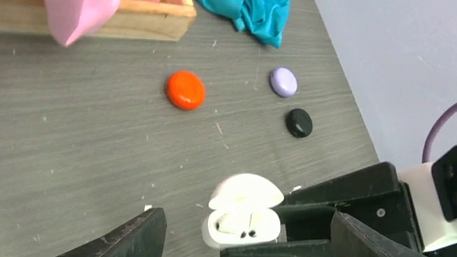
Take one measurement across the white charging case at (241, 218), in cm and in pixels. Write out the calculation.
Physical size ≈ 4.4 cm
Endpoints: (239, 245), (246, 173)
Size in the image = √((246 - 239)² + (245 - 173)²) = 72 px
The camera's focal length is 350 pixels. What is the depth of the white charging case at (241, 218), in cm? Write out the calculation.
Distance = focal length · physical size / size in the image = 350 · 4.4 / 72 = 21.4 cm
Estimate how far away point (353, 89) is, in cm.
73.6
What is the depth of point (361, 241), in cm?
10.8
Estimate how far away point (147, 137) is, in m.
0.39
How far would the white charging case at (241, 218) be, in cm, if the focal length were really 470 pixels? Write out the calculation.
Distance = focal length · physical size / size in the image = 470 · 4.4 / 72 = 28.7 cm
